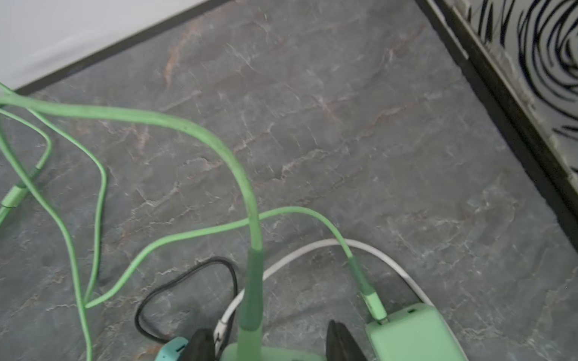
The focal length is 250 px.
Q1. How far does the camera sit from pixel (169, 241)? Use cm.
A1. 19.6 centimeters

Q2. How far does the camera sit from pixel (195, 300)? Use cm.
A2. 18.1 centimeters

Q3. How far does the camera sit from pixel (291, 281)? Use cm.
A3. 17.9 centimeters

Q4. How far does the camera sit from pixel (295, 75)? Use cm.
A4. 23.0 centimeters

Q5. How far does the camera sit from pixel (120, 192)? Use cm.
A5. 21.4 centimeters

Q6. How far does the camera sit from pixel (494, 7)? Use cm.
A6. 25.0 centimeters

